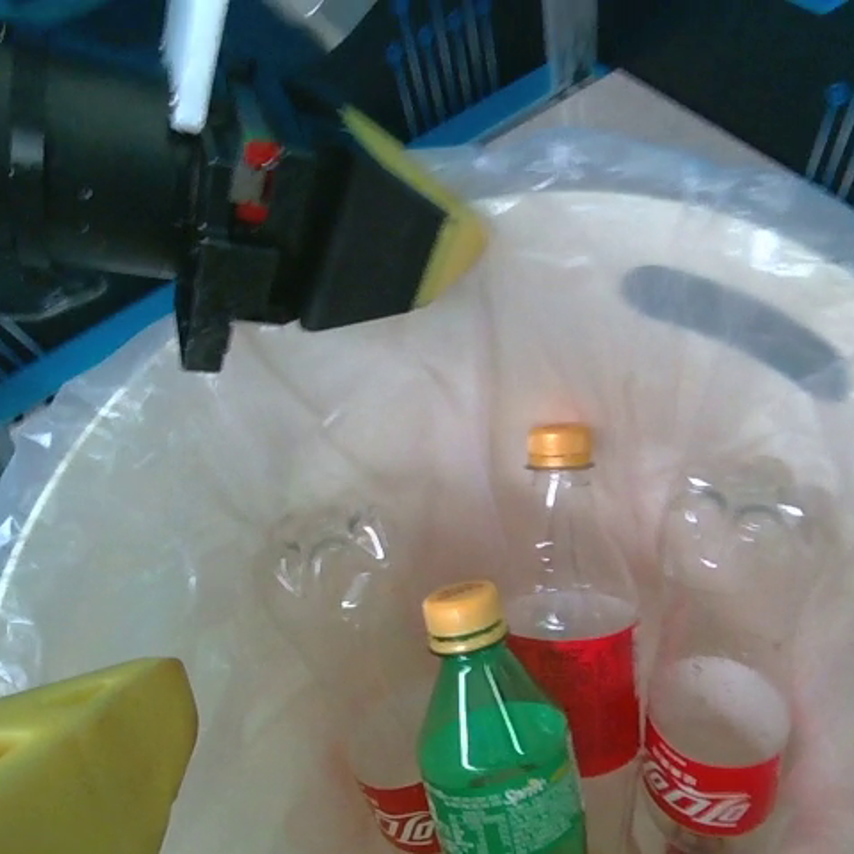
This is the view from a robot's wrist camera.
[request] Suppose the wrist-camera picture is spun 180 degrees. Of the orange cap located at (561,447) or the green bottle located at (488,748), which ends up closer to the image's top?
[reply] The green bottle.
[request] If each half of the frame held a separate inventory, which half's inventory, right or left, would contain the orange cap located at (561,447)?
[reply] Right.
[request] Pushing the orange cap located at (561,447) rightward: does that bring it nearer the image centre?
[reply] No.
